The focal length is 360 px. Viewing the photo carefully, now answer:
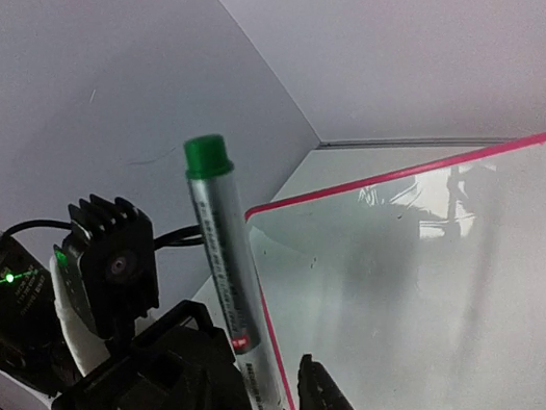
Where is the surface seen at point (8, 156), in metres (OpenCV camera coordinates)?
(-0.483, -0.088, 0.530)

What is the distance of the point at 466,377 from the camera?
244mm

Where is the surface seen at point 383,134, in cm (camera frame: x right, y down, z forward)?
(25.5, -16.0, 79.1)

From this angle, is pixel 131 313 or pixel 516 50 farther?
pixel 516 50

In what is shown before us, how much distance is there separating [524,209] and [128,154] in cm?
66.6

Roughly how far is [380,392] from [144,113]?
2.110 ft

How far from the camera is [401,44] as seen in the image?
565 mm

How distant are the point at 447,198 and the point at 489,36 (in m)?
0.386

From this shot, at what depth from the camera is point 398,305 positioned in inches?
10.71

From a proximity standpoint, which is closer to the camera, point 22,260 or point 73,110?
point 22,260

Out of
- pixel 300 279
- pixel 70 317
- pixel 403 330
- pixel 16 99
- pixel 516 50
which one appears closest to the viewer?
pixel 70 317

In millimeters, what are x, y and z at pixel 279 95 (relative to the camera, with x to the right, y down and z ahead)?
(17, -278, 881)

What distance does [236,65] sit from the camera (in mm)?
800

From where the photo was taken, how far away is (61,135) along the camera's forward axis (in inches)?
23.13

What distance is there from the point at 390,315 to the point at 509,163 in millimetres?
152

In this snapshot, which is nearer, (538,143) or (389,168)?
(538,143)

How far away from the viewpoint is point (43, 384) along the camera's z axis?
0.195m

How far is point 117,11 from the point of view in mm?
618

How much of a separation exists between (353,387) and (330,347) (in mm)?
49

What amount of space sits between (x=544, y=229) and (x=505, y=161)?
54 millimetres

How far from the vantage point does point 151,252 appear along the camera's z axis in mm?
139

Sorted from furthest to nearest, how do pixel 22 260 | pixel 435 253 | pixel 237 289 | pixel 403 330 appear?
pixel 403 330 → pixel 435 253 → pixel 22 260 → pixel 237 289

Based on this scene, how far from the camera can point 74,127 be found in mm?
601
